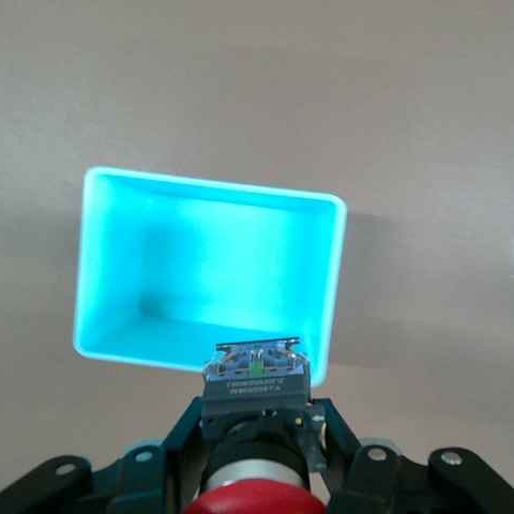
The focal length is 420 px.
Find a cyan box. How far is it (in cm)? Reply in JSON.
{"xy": [195, 262], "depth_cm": 29.9}
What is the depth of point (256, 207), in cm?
29.3
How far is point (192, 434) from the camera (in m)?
0.132
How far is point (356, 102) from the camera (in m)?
0.287
